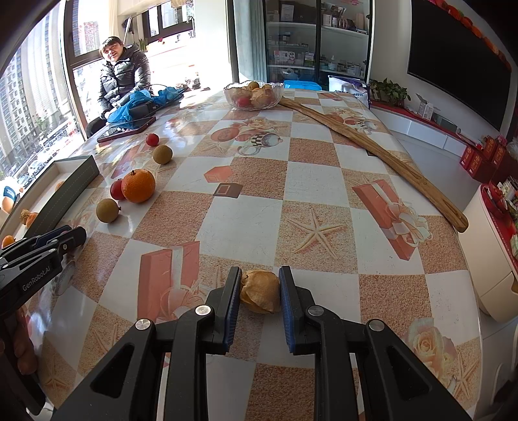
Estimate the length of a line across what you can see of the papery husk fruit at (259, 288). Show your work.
True span ≈ 2.5 cm
Opposite edges: (259, 268), (259, 313)
Span in pixels = 313 - 268 = 45 px
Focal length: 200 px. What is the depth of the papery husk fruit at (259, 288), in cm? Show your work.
Distance from the camera = focal length × true span / span in pixels = 200 × 2.5 / 45 = 11.1 cm
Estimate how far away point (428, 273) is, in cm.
11.7
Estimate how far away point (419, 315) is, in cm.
9.7
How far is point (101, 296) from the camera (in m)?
0.113
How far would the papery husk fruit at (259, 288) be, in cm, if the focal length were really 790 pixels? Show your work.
Distance from the camera = focal length × true span / span in pixels = 790 × 2.5 / 45 = 43.9 cm
